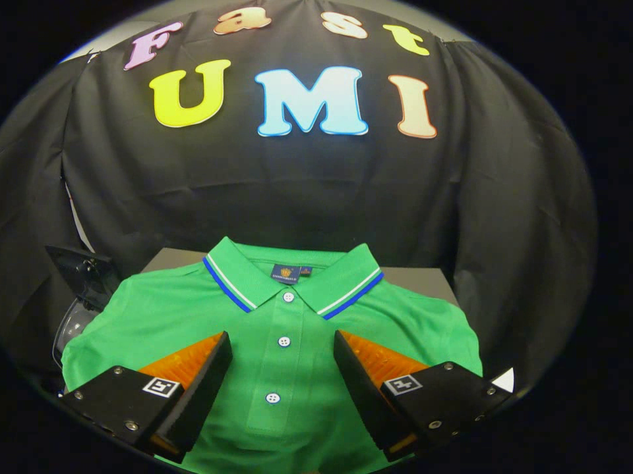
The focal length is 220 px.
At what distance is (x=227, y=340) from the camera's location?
4.88 inches

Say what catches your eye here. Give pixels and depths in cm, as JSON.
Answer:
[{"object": "grey table", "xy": [419, 280], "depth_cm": 23.0}, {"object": "single green polo shirt", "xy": [281, 349], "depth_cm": 13.9}]

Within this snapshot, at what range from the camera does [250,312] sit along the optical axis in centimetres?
16.9

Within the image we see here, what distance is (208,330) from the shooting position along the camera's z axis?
14.5 cm

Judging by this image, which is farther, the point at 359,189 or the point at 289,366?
the point at 359,189

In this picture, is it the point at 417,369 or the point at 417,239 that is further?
the point at 417,239

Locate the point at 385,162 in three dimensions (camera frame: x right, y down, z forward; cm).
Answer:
(23.6, -28.3, 66.1)

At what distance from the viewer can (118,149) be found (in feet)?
1.612

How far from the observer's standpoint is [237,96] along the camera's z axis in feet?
1.778

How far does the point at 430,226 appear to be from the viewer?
0.765 metres

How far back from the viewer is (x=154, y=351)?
0.369 feet

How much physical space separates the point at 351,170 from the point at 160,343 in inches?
27.83

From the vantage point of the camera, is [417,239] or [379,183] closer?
[379,183]

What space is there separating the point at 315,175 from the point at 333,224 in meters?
0.217

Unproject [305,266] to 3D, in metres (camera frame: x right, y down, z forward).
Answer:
(-0.012, 0.037, 0.235)

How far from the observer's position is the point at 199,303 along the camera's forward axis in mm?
171

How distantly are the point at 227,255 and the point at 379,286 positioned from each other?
0.532ft

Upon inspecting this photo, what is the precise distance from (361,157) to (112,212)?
3.272ft
